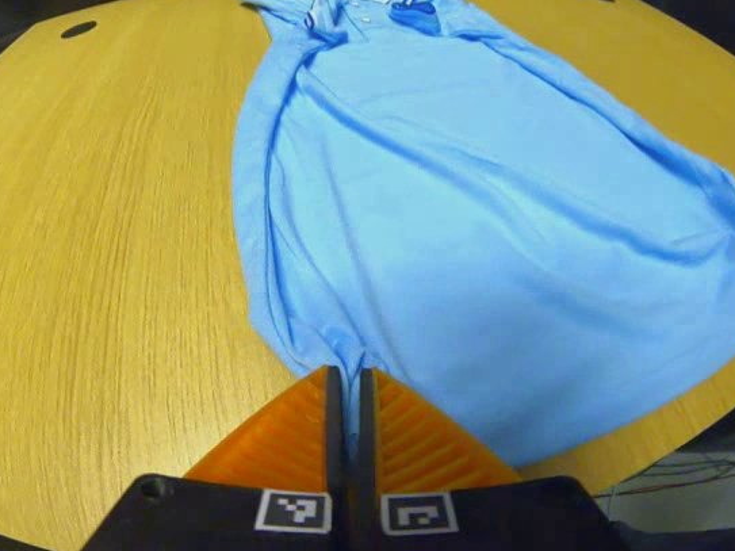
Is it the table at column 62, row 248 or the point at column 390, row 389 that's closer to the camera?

the point at column 390, row 389

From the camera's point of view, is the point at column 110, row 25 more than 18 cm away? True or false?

true

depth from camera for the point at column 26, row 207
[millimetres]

215 mm

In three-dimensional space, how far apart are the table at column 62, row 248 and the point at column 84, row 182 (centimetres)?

6.0 cm

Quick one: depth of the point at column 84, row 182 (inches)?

9.0 in

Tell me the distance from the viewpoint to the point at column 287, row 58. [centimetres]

29.1 cm

